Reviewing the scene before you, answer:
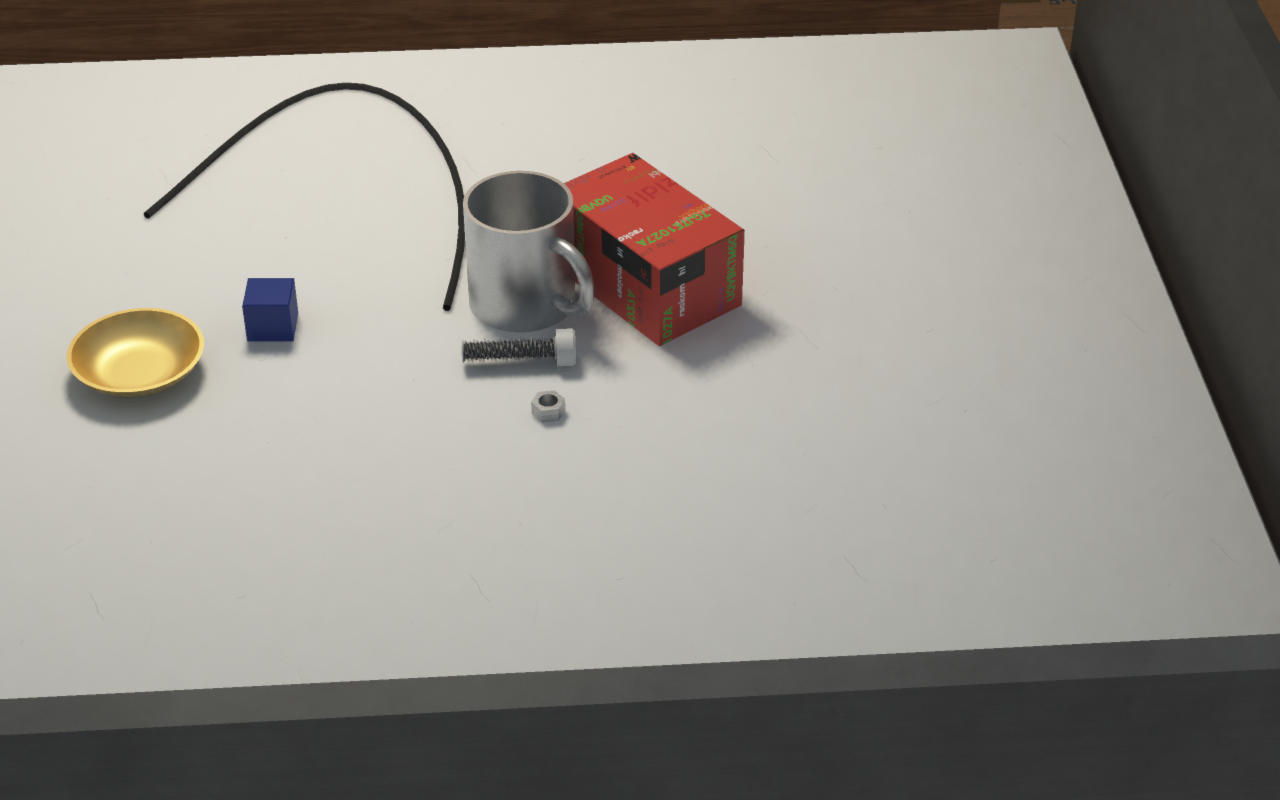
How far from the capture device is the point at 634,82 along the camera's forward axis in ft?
5.864

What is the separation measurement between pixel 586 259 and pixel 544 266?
0.054 metres

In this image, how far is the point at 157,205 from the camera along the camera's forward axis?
5.406 ft

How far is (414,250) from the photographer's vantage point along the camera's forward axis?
1.614 meters

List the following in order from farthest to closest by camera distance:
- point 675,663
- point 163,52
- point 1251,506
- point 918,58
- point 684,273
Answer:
point 163,52
point 918,58
point 684,273
point 1251,506
point 675,663

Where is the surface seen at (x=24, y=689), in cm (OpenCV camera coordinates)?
(-34.9, 16.4, 128.8)

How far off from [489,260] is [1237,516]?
1.669 feet

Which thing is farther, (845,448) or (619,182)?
(619,182)

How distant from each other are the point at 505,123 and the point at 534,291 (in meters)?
0.263

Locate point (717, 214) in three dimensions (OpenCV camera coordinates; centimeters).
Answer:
(5.2, -12.6, 153.5)

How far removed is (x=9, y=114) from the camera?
175.1 cm

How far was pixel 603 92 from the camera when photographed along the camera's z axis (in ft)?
5.827

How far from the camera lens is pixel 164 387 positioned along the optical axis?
1470 mm

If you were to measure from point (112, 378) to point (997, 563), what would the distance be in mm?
589

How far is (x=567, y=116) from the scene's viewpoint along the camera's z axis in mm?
1749

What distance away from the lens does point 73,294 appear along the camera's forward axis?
1.574 metres
